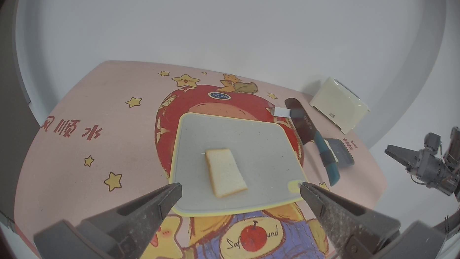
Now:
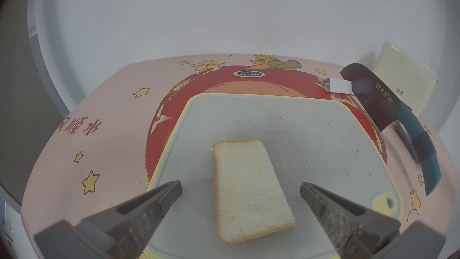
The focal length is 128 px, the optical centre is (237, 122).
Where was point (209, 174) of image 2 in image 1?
[204, 167]
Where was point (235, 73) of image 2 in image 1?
[209, 93]
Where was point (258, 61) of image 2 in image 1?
[226, 83]
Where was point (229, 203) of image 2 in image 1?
[218, 180]
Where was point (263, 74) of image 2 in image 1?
[229, 97]
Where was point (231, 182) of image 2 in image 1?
[217, 170]
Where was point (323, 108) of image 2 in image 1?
[266, 128]
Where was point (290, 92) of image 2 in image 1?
[247, 115]
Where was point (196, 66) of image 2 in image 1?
[176, 80]
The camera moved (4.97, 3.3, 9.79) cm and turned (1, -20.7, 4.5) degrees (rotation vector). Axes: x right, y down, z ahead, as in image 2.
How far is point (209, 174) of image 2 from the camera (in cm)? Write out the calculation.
In image 1: (204, 167)
Lens distortion: small
Corrected for the turn = (204, 167) rotated by (-1, 20.7, -4.5) degrees = (255, 169)
Parallax in x = 255 - 209 = 46 px
Pixels from centre = 255 - 237 = 18 px
Depth = (focal length × move right - pixels from centre × move ahead) / parallax = (128 × 4.97 - 18 × 9.79) / 46 = (636.16 - 176.22) / 46 = 459.94 / 46 = 10.0 cm
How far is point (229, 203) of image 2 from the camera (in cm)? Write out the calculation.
In image 1: (218, 180)
Lens distortion: too large to triangulate
Depth ≈ 8.1 cm
